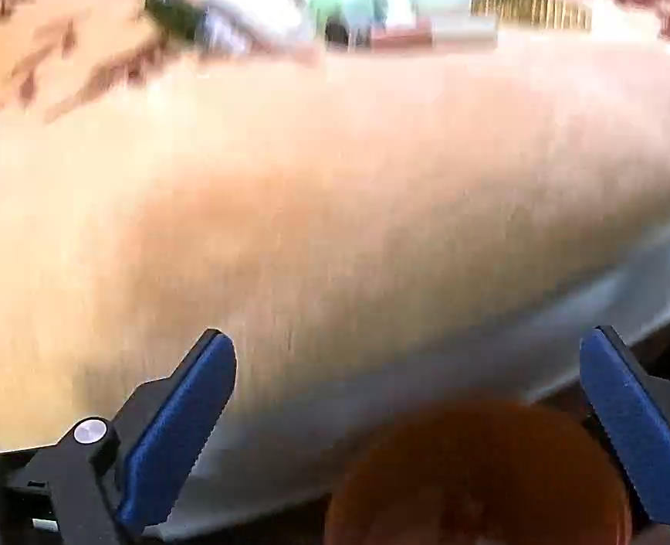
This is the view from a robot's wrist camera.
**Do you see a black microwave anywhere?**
Nope.

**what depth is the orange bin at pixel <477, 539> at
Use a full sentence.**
The camera sees the orange bin at pixel <477, 539> at a depth of 500mm.

